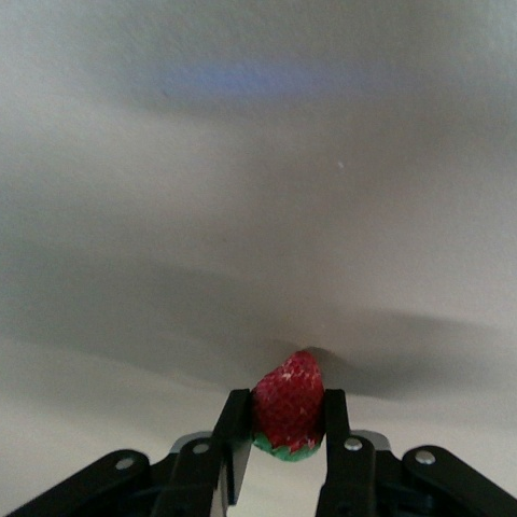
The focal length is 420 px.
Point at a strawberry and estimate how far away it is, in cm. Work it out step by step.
Pixel: (289, 393)
Endpoints: (288, 358), (288, 460)
Span in the image = 460 - 358 = 102 px
Actual span ~ 3.4 cm
Depth = focal length * actual span / span in the image = 420 * 3.4 / 102 = 14.0 cm
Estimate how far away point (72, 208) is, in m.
0.141
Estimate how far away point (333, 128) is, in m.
0.112
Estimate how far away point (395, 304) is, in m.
0.137
